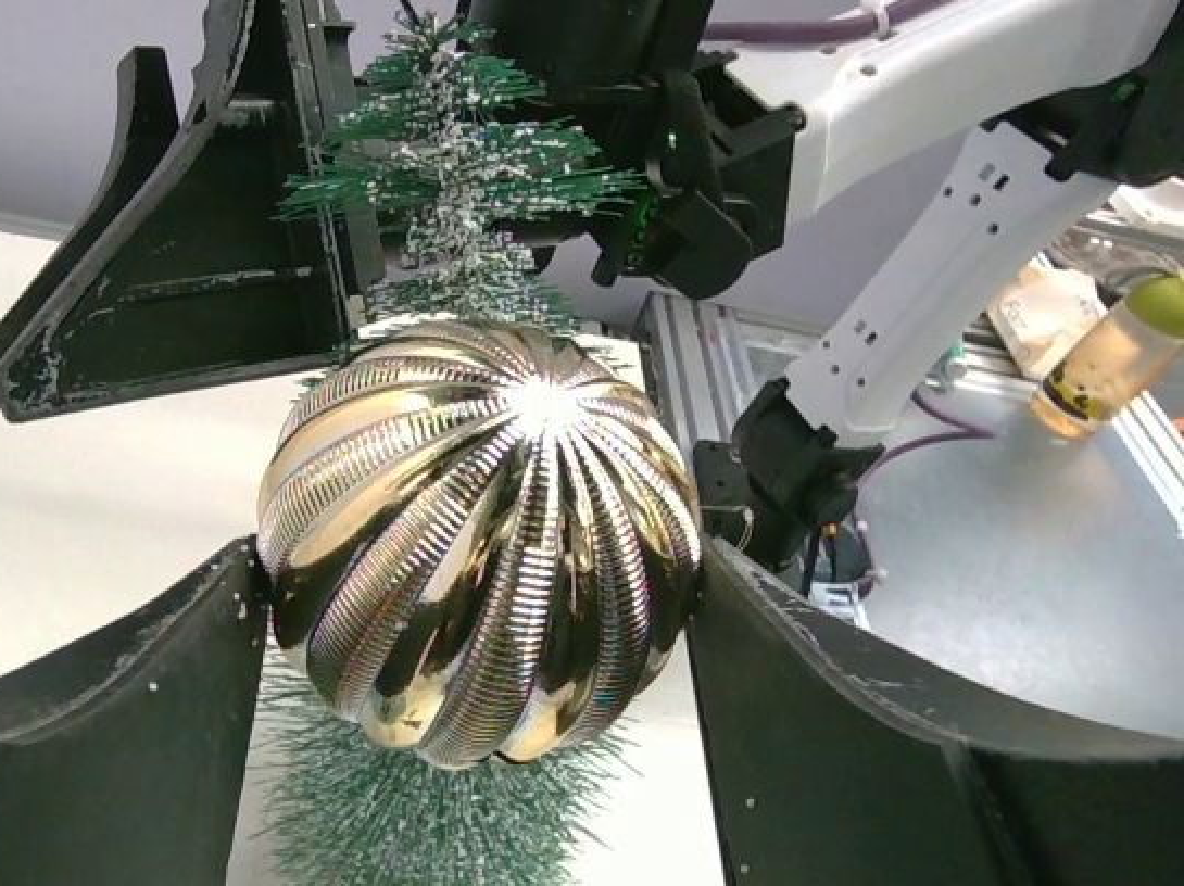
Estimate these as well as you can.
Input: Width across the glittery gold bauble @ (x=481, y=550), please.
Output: It's about 7.1 cm across.
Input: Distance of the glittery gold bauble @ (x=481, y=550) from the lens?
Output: I'd estimate 12.7 cm.
